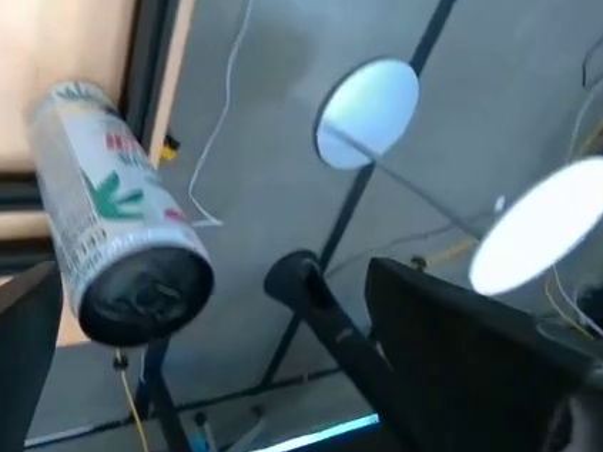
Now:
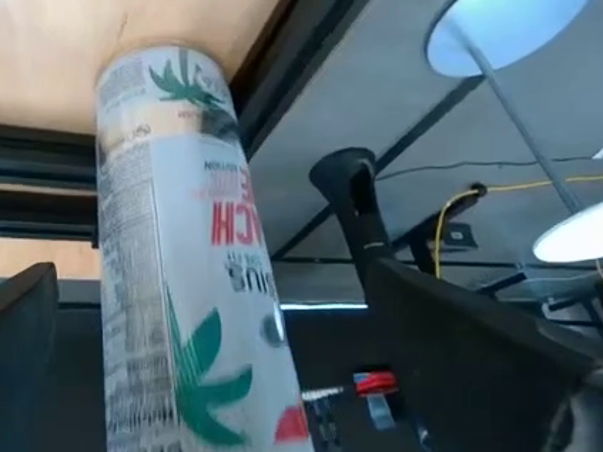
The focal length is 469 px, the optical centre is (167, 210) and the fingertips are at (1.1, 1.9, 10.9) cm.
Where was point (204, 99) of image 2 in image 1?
[93, 99]
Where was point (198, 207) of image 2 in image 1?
[97, 136]
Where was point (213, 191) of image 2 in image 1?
[105, 131]
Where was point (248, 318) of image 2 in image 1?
[137, 175]
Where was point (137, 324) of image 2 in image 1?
[66, 194]
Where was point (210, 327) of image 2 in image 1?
[111, 177]
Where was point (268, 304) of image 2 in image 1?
[149, 173]
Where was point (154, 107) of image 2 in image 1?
[61, 106]
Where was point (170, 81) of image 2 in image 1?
[70, 94]
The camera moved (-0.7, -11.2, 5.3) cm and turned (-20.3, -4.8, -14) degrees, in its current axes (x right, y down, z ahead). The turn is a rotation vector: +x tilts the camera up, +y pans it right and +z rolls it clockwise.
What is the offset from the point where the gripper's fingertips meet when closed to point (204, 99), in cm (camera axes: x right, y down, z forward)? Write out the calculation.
Same point in image 1: (93, 99)
Lens distortion: small
With the camera's turn undone = (93, 99) rotated by (20.3, 4.8, 14) degrees = (180, -112)
Parallax in y = -112 − 99 = -211 px
Pixels from centre = -112 − 210 = -322 px
Depth = (focal length × move down − pixels from centre × move ahead) ÷ parallax = (469 × (-11.2) − (-322) × 5.3) ÷ (-211) = (-5252.8 − (-1706.6)) ÷ (-211) = -3546.2 ÷ (-211) = 16.8 cm
Right of the camera = (x − centre x) × depth ÷ focal length = (204 − 167) × 16.8 ÷ 469 = 1.3 cm
Down from the camera = (y − centre y) × depth ÷ focal length = (99 − 210) × 16.8 ÷ 469 = -4.0 cm
Offset = (right, down, depth) − fingertips = (1.3, -4.0, 16.8) − (1.1, 1.9, 10.9) = (0.2, -5.9, 5.9) cm
Would the fingertips close on that exact spot? no
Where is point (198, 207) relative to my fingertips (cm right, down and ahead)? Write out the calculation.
Same point in image 1: (97, 136)
Lens distortion: small
With the camera's turn undone = (97, 136) rotated by (20.3, 4.8, 14) degrees = (175, -62)
Parallax in y = -62 − 207 = -269 px
Pixels from centre = -62 − 210 = -272 px
Depth = (focal length × move down − pixels from centre × move ahead) ÷ parallax = (469 × (-11.2) − (-272) × 5.3) ÷ (-269) = (-5252.8 − (-1441.6)) ÷ (-269) = -3811.2 ÷ (-269) = 14.2 cm
Right of the camera = (x − centre x) × depth ÷ focal length = (198 − 167) × 14.2 ÷ 469 = 0.9 cm
Down from the camera = (y − centre y) × depth ÷ focal length = (207 − 210) × 14.2 ÷ 469 = -0.1 cm
Offset = (right, down, depth) − fingertips = (0.9, -0.1, 14.2) − (1.1, 1.9, 10.9) = (-0.2, -2.0, 3.3) cm
Would the fingertips close on that exact spot? no
